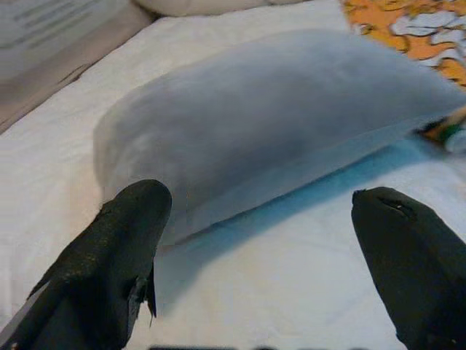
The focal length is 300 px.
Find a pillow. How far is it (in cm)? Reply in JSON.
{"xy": [238, 127], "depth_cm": 27.1}
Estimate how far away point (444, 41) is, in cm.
60.9
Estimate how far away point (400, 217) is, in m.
0.08
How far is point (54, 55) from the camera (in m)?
0.80
